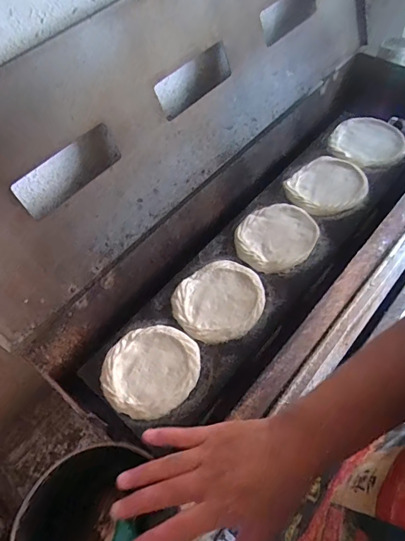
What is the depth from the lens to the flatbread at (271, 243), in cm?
68.0
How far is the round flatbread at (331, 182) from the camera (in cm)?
73.6
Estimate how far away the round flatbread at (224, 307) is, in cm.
62.2
